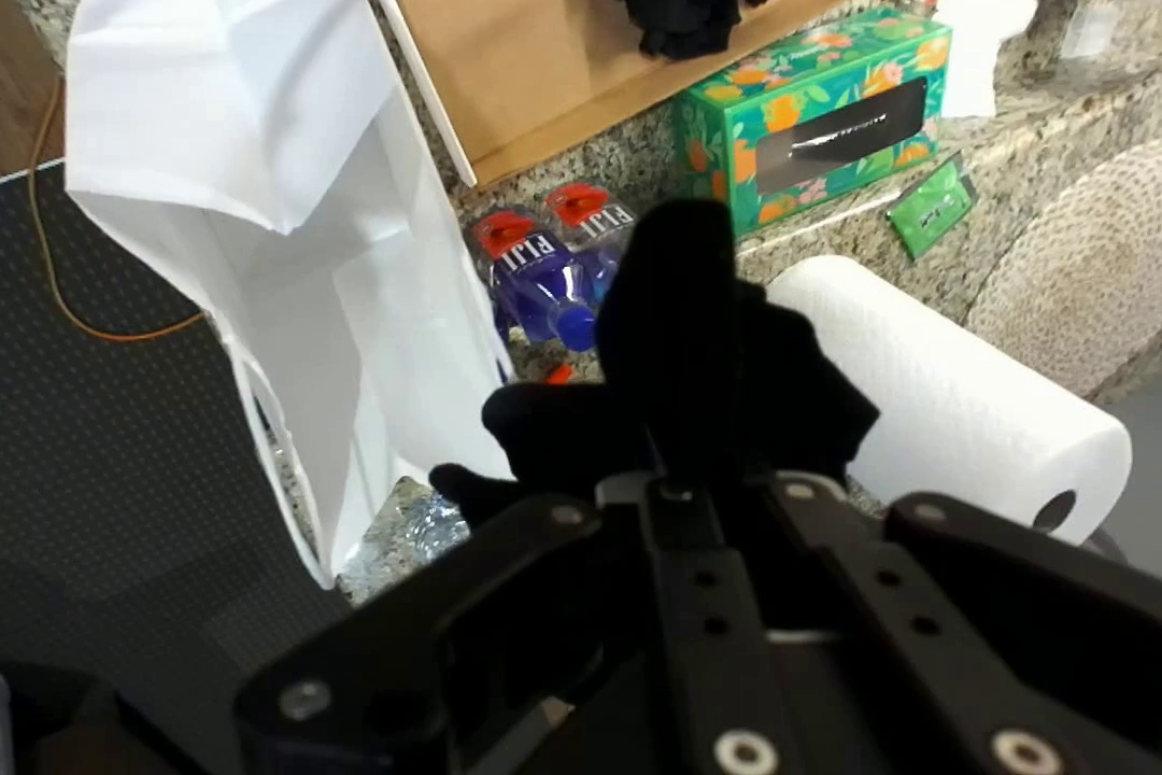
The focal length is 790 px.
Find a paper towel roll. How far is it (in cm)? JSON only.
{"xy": [983, 437], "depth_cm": 52.7}
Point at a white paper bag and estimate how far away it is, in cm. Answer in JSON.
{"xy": [252, 170], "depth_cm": 30.1}
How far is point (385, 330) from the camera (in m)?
0.514
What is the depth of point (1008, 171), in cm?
74.8
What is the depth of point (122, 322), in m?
1.432
